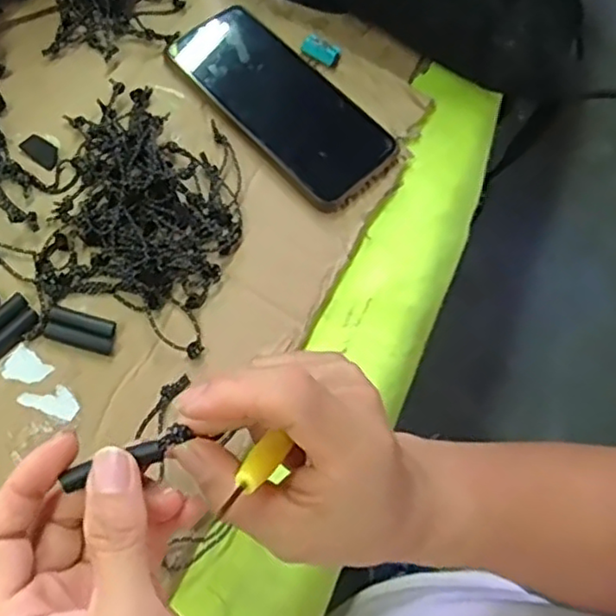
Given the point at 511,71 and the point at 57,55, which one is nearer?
the point at 57,55

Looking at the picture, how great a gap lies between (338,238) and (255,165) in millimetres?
71

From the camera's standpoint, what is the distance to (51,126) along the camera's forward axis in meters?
0.38

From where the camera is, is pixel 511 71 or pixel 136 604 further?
pixel 511 71

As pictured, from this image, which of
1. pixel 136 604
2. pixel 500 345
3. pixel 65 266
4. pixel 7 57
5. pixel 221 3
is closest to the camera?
pixel 136 604

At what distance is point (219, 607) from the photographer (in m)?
0.34

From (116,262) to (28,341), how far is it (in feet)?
0.21

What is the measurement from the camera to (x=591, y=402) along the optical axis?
1.42 meters

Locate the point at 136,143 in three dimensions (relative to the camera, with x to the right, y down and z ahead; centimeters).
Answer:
(-10.4, -10.0, 37.0)

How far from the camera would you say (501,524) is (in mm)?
308

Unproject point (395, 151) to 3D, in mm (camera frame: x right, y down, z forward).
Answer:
(56, -106, 431)

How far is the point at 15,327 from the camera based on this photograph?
33.3 cm

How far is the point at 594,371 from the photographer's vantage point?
1.40 metres

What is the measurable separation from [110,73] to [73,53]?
3.0cm

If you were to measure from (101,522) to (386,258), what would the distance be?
26.1cm

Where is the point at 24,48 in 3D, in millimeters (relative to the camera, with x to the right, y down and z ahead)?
(-193, -177, 392)

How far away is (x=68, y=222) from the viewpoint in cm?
35.3

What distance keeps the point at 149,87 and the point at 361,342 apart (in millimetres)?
217

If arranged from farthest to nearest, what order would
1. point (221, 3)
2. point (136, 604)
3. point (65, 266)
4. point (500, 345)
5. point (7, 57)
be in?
1. point (500, 345)
2. point (221, 3)
3. point (7, 57)
4. point (65, 266)
5. point (136, 604)

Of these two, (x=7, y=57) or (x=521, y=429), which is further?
(x=521, y=429)

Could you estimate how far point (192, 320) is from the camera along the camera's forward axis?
366 millimetres

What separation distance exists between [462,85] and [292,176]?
162 mm

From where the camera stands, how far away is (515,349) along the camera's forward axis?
56.34 inches
